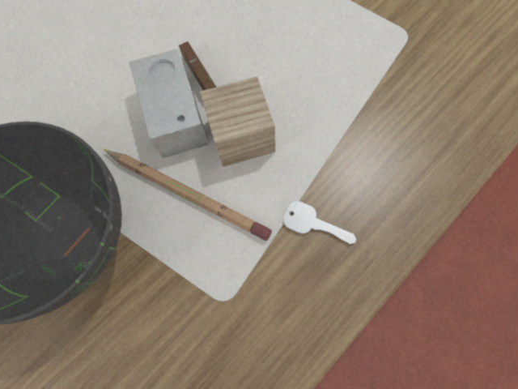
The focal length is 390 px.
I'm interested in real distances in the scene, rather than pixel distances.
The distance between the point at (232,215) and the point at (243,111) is 76mm.
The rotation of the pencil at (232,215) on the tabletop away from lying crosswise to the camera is 29°.
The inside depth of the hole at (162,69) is 3mm.
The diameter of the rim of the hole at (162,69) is 19mm.
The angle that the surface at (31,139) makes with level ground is 77°.
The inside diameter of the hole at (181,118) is 6mm.
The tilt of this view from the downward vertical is 18°.
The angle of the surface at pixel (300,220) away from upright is 90°.
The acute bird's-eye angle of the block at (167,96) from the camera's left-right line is 72°.
